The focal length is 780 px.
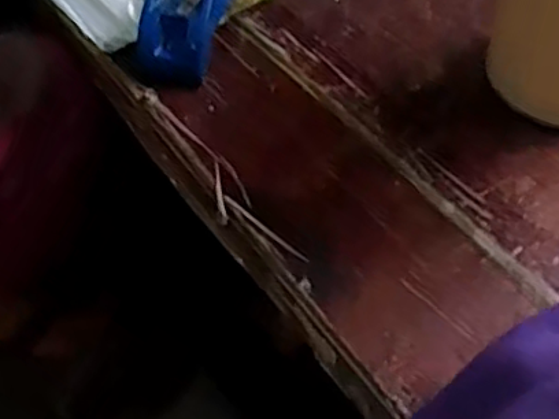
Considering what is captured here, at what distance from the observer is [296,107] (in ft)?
2.049

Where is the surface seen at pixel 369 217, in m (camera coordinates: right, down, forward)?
(0.063, 0.005, 0.548)

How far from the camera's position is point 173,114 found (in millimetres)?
626

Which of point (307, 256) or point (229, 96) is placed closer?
point (307, 256)

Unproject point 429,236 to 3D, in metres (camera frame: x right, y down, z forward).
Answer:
(0.104, 0.019, 0.540)

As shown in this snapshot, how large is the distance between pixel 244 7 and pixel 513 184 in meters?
0.299

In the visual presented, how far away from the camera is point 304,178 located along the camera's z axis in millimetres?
567

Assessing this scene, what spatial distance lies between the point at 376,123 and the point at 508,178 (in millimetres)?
111

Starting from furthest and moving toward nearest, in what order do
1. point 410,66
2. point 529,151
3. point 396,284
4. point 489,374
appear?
point 410,66 → point 529,151 → point 396,284 → point 489,374

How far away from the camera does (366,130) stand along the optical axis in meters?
0.607

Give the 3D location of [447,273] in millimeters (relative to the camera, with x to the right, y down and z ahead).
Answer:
(113, 43, 524)

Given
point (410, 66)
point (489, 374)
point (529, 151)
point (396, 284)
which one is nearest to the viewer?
point (489, 374)

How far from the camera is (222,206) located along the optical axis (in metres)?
0.565

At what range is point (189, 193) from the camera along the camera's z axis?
604 millimetres

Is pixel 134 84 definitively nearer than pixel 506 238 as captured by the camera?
No

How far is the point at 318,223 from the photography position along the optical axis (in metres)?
0.545

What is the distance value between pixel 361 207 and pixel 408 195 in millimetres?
38

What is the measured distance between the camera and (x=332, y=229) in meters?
0.542

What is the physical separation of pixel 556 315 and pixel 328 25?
0.485 metres

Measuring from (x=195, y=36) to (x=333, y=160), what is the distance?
15.8 cm

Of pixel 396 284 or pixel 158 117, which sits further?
pixel 158 117

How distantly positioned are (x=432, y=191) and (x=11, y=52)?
406mm

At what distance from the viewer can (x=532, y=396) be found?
22.6cm
